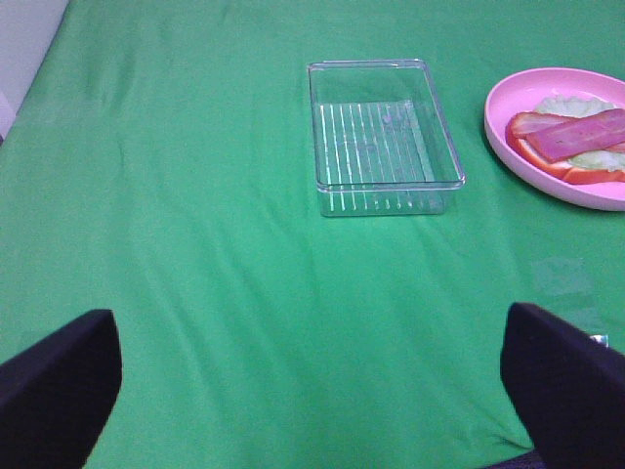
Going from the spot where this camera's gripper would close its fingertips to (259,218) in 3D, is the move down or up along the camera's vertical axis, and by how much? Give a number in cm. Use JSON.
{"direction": "up", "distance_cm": 2.7}

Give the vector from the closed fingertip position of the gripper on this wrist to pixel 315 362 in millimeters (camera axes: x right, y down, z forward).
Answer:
(4, 83, 249)

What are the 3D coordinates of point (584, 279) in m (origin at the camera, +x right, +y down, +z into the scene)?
(0.238, 0.058, 0.423)

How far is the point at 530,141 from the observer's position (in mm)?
496

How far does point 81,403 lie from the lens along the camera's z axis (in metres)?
0.102

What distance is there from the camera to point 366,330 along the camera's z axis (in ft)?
1.272

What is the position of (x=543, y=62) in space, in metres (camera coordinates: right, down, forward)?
(0.303, -0.197, 0.633)

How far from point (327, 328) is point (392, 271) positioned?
8.0 centimetres

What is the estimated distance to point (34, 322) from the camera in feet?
1.267

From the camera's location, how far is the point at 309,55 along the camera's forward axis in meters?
0.635

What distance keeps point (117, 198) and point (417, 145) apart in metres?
0.315

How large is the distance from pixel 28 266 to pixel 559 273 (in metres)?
0.461

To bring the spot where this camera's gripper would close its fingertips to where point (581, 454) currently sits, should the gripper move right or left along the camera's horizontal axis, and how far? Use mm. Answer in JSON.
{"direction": "right", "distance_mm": 51}

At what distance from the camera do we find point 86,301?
1.310 feet

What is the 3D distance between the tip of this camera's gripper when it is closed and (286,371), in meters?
0.260

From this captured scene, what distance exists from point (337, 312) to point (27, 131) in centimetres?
39.3

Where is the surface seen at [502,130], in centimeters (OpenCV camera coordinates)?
(20.8, -9.0, 52.7)

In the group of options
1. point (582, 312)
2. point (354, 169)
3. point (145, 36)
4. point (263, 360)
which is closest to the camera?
point (263, 360)

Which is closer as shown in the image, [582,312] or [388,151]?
[582,312]

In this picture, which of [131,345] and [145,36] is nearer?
[131,345]

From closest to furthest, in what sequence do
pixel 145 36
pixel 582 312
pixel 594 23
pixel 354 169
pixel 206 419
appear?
1. pixel 206 419
2. pixel 582 312
3. pixel 354 169
4. pixel 145 36
5. pixel 594 23

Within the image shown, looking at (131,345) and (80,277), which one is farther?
(80,277)

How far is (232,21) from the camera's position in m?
0.687

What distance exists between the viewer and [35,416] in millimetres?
86

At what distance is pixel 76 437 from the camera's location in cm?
10.0

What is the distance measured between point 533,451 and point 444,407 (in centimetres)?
6.3

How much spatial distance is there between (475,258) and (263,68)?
354 mm
